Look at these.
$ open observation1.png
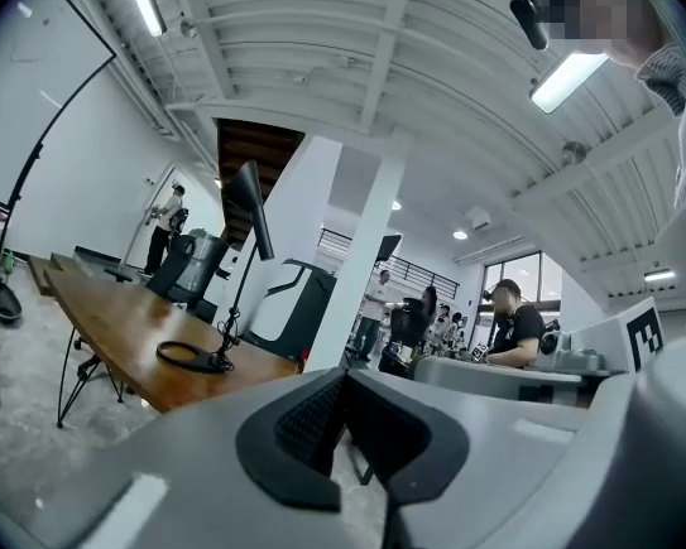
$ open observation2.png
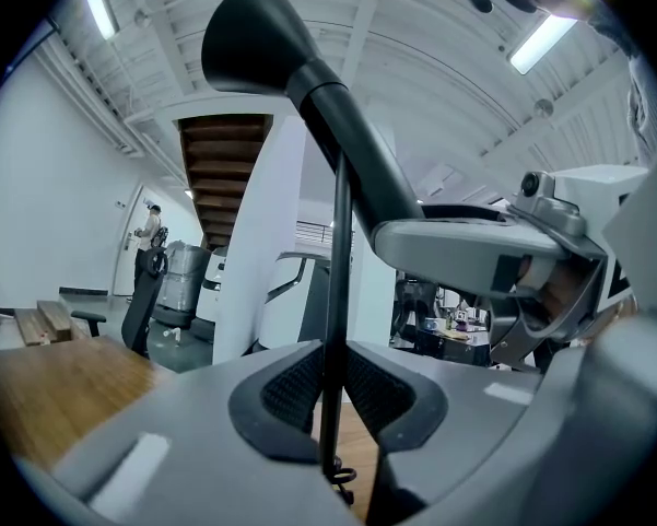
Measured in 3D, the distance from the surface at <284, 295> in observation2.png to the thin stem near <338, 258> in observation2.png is 1.3 metres.
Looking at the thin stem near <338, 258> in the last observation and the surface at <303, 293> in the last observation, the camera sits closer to the thin stem near <338, 258> in the last observation.
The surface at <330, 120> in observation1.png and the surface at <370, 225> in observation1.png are 1.2 metres apart.
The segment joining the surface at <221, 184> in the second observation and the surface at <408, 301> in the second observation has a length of 3.0 metres.
